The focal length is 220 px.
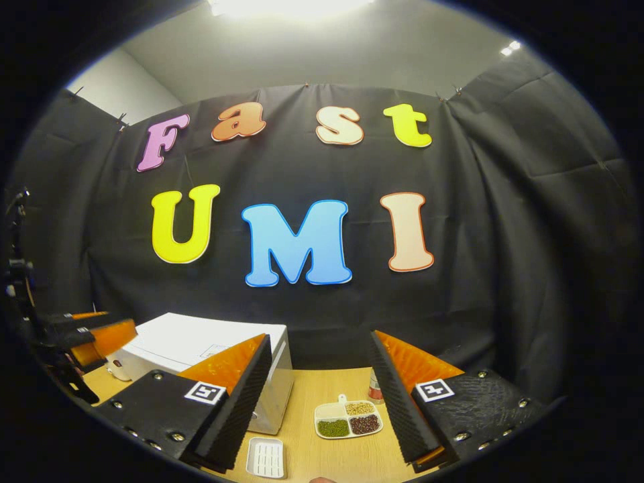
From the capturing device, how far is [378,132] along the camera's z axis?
0.732m

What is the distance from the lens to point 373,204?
0.699 m

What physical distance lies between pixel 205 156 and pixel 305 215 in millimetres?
487

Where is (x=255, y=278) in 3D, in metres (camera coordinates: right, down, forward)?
(-0.215, 0.133, 0.660)

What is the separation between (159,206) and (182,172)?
0.582ft

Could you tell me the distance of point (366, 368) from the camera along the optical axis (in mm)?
578

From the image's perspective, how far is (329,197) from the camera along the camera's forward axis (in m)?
0.694

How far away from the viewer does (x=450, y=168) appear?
0.714m

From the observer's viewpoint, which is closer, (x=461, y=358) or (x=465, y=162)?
(x=461, y=358)

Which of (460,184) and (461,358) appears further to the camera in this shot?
(460,184)

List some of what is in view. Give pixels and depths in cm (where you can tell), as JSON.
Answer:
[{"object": "microwave", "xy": [188, 339], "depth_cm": 39.2}, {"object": "small white ridged tray", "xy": [265, 457]}]

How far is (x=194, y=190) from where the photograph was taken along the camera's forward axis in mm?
666

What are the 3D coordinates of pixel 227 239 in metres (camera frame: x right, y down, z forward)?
(-0.315, -0.007, 0.665)

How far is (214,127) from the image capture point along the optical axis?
695 millimetres

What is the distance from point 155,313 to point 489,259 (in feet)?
4.259

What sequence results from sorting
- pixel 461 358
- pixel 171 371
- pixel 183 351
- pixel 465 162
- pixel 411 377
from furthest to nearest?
pixel 465 162, pixel 461 358, pixel 183 351, pixel 171 371, pixel 411 377

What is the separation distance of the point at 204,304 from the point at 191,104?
1055 mm

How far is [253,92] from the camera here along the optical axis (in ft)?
2.378
